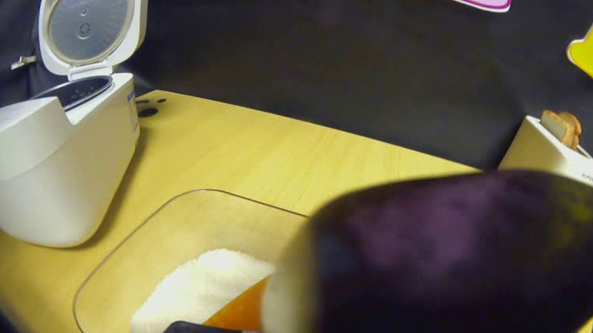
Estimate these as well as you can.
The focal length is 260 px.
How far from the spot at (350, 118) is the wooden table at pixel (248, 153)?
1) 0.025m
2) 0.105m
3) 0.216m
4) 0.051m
3
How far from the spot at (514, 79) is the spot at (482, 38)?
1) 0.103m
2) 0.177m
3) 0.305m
1
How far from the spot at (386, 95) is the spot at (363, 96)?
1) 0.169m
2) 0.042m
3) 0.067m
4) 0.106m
2
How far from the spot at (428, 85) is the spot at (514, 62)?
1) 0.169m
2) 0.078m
1
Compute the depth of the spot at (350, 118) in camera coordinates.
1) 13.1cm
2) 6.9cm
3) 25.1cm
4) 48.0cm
4
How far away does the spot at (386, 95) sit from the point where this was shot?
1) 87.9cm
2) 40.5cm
2
